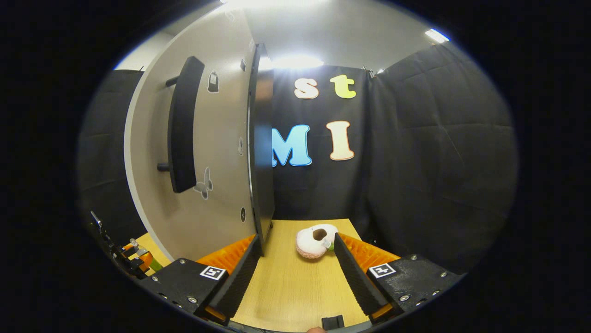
Query: For the log: distance between the door @ column 216, row 152 and point column 266, row 274?
Result: Approximately 465 mm.
Query: For my depth test, please say which of the door @ column 216, row 152 and the pink plush @ column 314, row 240 is the farther object.
Result: The pink plush.
Query: How far from the camera would you say point column 403, row 181 is?
Result: Approximately 637 mm.
Query: Estimate the true distance between the pink plush @ column 314, row 240 and point column 325, row 162.
Result: Approximately 583 mm.
Query: How far away from the viewer does point column 208, row 126 sit?
Result: Approximately 188 mm.
Query: Verify: point column 222, row 162 has smaller depth from the camera than point column 293, row 73.
Result: Yes.
